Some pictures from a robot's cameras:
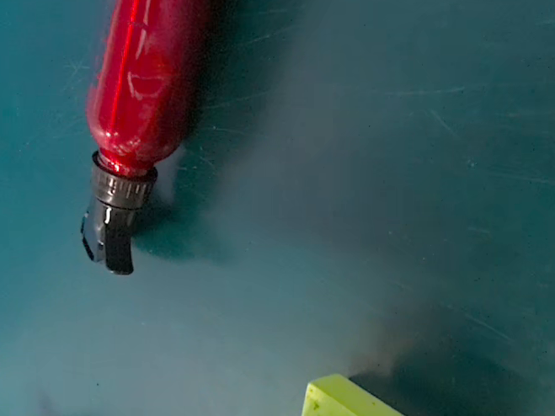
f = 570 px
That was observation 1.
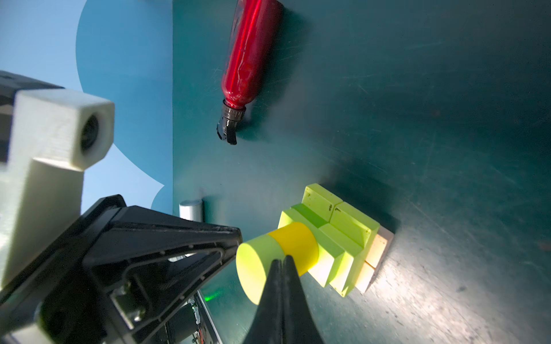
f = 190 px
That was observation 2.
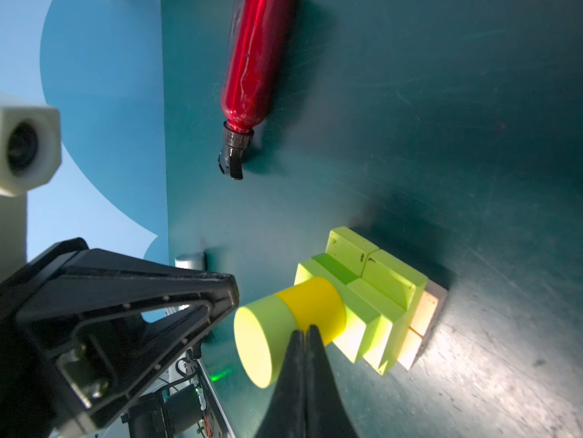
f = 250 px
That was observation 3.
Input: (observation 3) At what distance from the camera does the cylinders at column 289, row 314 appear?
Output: 10.6 cm
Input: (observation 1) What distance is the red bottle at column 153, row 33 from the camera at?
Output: 24.0 cm
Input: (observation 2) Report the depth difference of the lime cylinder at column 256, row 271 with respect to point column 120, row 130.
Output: -44.8 cm
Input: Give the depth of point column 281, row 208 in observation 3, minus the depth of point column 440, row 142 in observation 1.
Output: 7.2 cm
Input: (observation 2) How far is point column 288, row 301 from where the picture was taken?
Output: 6.7 cm
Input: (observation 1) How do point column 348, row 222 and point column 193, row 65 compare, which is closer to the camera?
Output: Point column 348, row 222
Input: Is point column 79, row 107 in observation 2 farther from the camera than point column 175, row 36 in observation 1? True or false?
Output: False
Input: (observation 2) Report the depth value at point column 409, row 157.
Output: 13.4 cm
